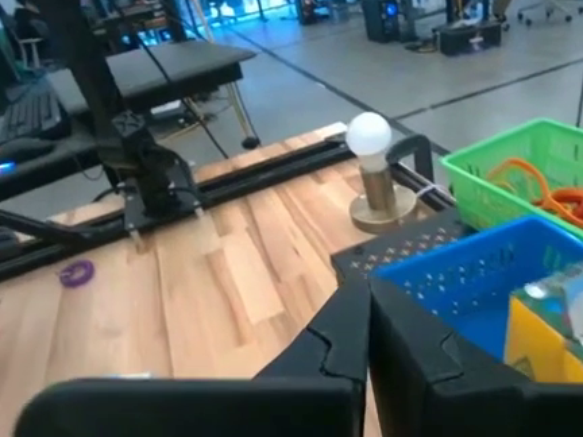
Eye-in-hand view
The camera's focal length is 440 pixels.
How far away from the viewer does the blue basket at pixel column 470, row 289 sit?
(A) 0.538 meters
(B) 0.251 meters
B
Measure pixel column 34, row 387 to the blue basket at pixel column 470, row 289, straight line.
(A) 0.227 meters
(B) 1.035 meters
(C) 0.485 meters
C
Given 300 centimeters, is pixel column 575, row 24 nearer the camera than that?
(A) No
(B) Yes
A
